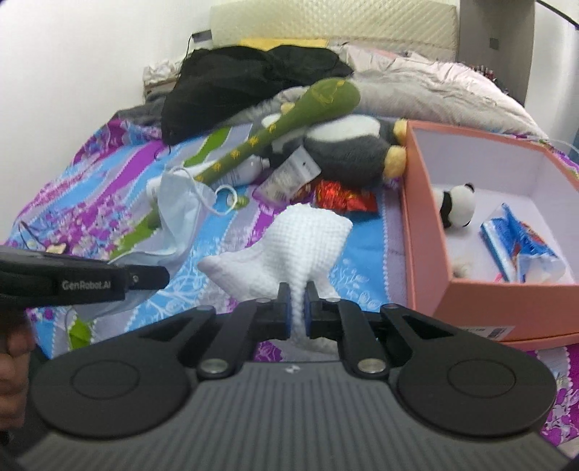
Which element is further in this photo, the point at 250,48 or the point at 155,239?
the point at 250,48

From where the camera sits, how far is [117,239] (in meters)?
0.394

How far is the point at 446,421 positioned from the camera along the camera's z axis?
0.112ft

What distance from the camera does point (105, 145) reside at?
759 mm

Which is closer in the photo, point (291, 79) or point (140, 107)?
point (291, 79)

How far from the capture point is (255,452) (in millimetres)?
32

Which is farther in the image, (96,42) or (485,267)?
(96,42)

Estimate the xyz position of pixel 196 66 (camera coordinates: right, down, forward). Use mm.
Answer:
(-303, -489, 695)

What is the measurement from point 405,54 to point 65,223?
5.092 ft

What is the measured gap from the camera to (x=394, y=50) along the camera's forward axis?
1521mm

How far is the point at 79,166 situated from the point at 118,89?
1.063 metres

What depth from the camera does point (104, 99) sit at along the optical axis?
4.048 feet

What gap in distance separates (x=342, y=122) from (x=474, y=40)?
1.967 meters

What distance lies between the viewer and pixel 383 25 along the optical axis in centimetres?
142.3

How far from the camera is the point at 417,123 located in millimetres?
399

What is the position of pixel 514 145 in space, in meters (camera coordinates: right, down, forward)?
(0.407, -0.144, 0.355)

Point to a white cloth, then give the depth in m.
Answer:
(300, 239), 0.161 m

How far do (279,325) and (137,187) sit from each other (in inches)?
21.41
